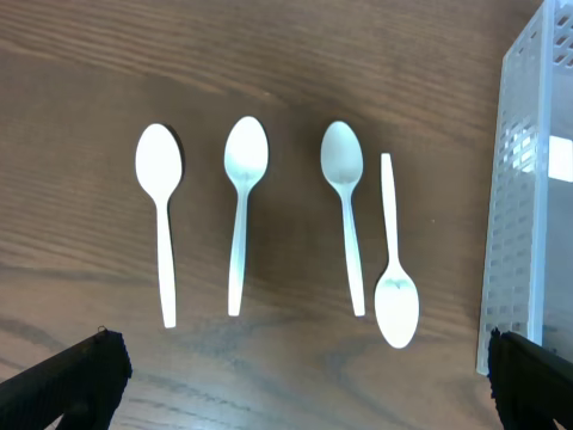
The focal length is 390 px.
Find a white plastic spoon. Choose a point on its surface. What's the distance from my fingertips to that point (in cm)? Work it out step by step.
Where the fingertips would meet: at (299, 352), depth ≈ 9.5 cm
White plastic spoon: at (159, 157), depth ≈ 32.9 cm
Forward = object depth − fingertip depth = 32.9 − 9.5 = 23.4 cm
Right of the fingertips ≈ -12.2 cm
Down from the fingertips ≈ -8.3 cm
Straight-line distance = √(forward² + right² + down²) = √(23.4² + (-12.2)² + (-8.3)²) = 27.7 cm
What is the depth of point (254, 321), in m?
0.309
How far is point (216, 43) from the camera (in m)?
0.374
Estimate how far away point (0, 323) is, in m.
0.291
